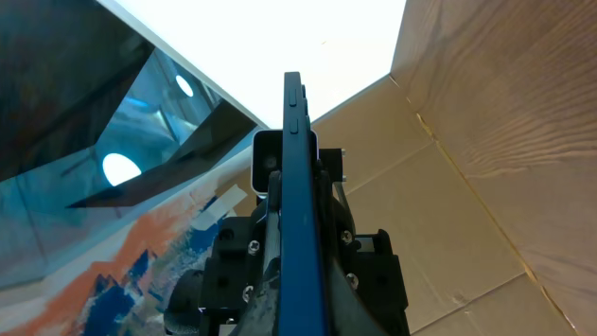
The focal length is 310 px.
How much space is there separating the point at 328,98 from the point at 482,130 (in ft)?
1.208

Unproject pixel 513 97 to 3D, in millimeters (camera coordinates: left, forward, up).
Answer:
(-305, 435, 101)

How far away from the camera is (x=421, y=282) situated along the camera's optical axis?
796 millimetres

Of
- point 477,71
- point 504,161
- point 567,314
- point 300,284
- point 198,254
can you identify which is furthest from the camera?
point 198,254

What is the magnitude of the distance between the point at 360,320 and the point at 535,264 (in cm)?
84.1

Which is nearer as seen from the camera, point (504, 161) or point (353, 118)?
point (504, 161)

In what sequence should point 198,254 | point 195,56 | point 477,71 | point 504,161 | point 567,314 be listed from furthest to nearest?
point 198,254 → point 567,314 → point 504,161 → point 477,71 → point 195,56

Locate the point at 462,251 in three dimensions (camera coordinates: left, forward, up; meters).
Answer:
(-0.417, 0.783, -0.212)

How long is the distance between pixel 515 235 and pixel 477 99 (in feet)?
1.231

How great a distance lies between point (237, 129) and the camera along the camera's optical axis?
0.833m

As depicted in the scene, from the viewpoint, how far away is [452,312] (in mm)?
773

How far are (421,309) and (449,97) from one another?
532 mm

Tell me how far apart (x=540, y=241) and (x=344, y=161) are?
1.523 feet

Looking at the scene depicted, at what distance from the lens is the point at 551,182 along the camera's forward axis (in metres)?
0.468

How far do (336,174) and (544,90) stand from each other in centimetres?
34.7

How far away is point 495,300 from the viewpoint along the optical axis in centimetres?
75.6

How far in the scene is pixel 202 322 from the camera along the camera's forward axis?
0.148 m

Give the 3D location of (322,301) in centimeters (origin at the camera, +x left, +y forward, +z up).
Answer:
(-0.5, 6.6, -2.9)

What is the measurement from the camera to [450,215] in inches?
31.46

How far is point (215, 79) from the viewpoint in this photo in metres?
0.487

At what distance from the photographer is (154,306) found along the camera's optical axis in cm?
90.6

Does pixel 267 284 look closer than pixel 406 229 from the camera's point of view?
Yes
